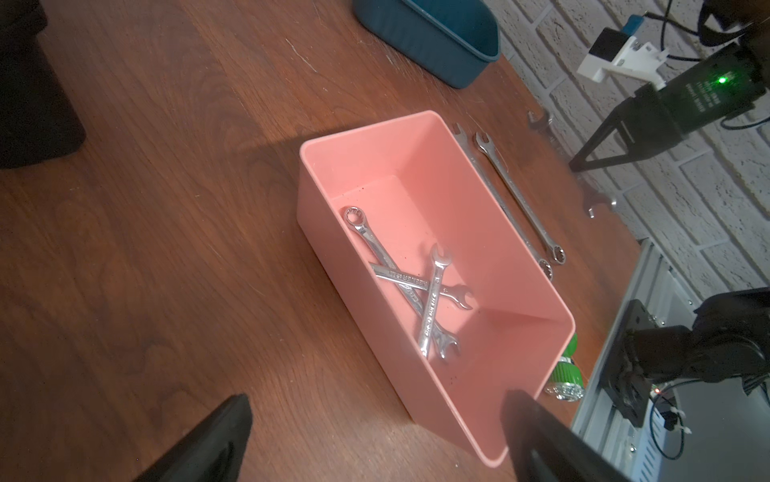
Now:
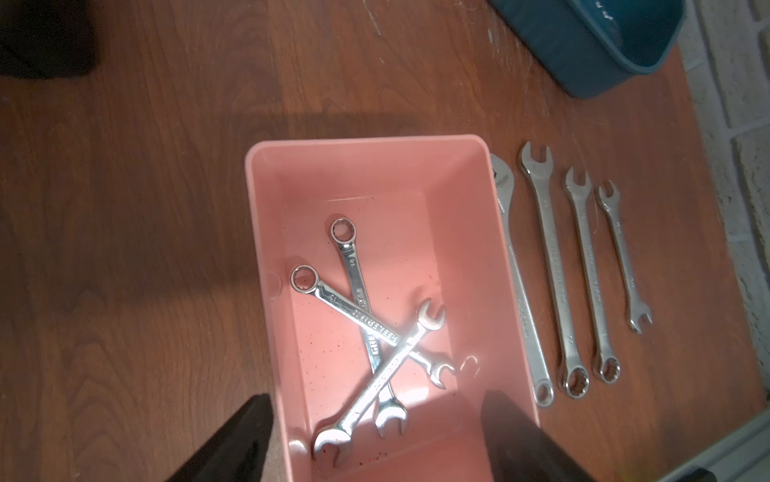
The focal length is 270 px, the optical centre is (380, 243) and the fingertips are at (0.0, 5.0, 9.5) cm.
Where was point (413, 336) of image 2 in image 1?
[437, 275]
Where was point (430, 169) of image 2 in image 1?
[399, 150]
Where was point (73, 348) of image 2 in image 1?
[158, 405]
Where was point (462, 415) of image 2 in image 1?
[492, 321]
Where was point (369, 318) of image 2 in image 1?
[401, 275]
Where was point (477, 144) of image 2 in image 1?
[433, 116]
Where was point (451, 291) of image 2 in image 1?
[446, 237]
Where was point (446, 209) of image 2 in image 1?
[420, 177]
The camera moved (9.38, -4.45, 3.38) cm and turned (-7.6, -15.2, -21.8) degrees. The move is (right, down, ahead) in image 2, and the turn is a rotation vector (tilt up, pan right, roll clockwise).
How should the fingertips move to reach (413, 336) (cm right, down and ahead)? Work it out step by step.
In image 1: (437, 275)
Lens distortion: small
Without the rotation = (437, 275) rotated by (7.6, 15.2, 21.8) degrees = (504, 276)
Disparity in x = 504 - 413 = 91 px
Pixels from centre = 504 - 380 = 124 px
Depth = (focal length × move right - pixels from centre × move ahead) / disparity = (270 × 9.38 - 124 × 3.38) / 91 = (2532.6 - 419.12) / 91 = 2113.48 / 91 = 23.2 cm
Right of the camera ≈ 2.8 cm
Down from the camera ≈ 7.4 cm
From the fingertips = (right, down, depth) - fingertips = (2.8, 7.4, 23.2) - (0.0, 5.0, 9.5) = (2.8, 2.4, 13.7) cm
If I closed now, would that point be between the fingertips? no
